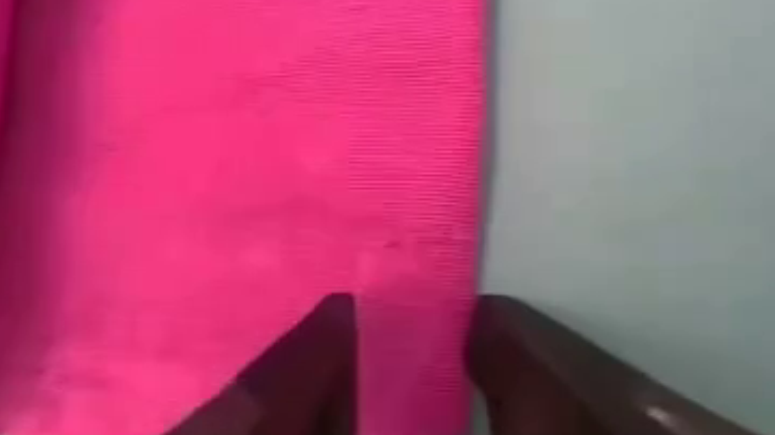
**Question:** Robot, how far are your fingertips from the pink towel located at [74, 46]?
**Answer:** 84 mm

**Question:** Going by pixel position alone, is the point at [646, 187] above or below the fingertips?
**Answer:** above

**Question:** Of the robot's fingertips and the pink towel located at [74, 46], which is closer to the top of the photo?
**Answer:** the pink towel located at [74, 46]

